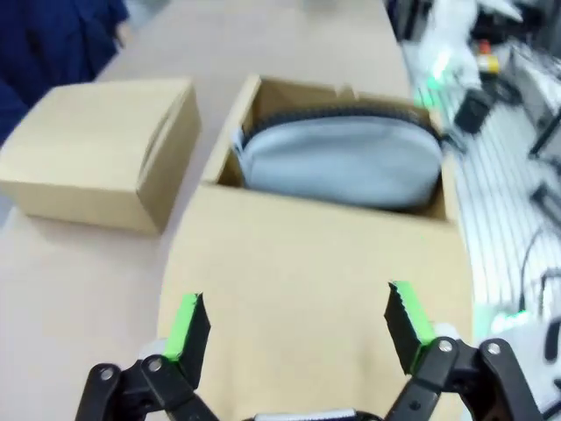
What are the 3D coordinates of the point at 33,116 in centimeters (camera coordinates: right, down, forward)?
(-33.9, -13.6, 32.8)

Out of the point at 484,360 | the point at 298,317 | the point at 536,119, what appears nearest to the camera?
the point at 484,360

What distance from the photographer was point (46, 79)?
0.465 m

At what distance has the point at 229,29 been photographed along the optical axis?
0.610 meters

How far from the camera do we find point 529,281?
1.492ft

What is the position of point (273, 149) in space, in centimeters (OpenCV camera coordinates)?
(-0.6, -6.1, 29.2)

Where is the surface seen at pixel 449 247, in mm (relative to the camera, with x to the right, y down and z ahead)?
(144, 28, 244)

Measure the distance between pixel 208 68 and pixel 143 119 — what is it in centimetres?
25.8

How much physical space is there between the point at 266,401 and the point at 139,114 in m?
0.313

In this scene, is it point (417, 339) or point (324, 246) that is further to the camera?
point (324, 246)

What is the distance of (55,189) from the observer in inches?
10.89

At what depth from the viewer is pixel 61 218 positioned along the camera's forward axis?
0.337 m

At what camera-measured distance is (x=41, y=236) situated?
0.338 meters

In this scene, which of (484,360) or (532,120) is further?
(532,120)

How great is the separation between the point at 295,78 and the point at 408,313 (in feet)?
1.581

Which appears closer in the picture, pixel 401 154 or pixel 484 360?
pixel 484 360

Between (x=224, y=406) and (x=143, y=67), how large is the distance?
0.581m

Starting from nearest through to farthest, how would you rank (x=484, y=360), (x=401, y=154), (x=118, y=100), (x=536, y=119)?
(x=484, y=360) < (x=401, y=154) < (x=118, y=100) < (x=536, y=119)

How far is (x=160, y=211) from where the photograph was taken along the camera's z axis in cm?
33.1

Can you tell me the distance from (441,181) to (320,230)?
14.4 centimetres

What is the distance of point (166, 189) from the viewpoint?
0.335m

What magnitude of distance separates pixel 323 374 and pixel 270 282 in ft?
0.255

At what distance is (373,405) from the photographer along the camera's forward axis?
7.38 inches
